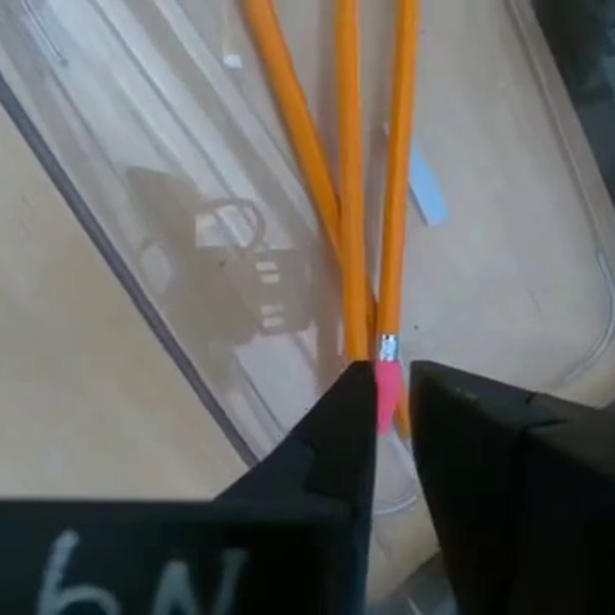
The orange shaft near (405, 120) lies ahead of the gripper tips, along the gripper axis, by nine centimetres.
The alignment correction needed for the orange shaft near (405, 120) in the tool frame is one centimetre right and five centimetres up.
